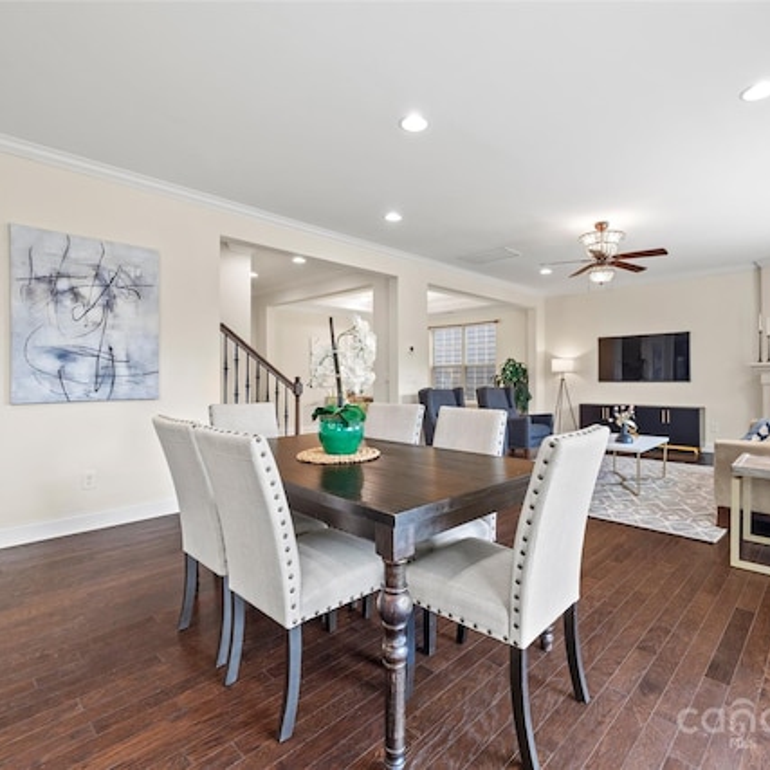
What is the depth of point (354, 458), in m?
2.174
